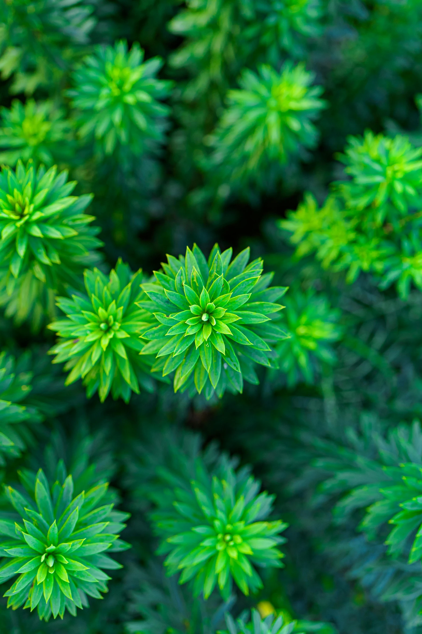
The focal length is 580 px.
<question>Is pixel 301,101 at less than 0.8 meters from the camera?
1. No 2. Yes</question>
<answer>2</answer>
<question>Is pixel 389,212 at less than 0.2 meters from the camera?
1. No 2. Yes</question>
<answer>1</answer>
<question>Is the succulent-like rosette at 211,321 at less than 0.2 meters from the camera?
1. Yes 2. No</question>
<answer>2</answer>
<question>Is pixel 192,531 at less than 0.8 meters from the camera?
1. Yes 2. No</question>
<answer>1</answer>
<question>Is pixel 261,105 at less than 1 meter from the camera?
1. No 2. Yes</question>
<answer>2</answer>
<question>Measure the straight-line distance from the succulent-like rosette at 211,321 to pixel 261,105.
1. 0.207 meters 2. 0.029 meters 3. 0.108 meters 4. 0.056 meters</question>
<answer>1</answer>
